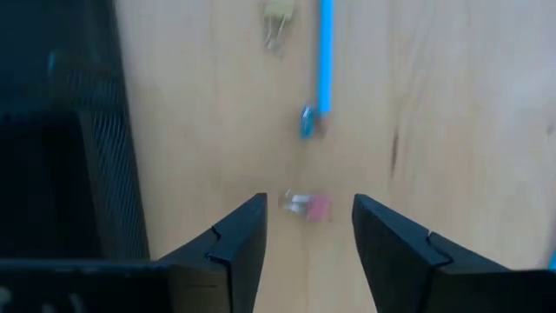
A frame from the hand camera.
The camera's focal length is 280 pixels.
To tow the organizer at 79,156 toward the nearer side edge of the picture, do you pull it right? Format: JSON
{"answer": "no"}
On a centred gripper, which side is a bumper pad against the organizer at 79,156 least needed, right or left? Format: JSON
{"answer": "right"}
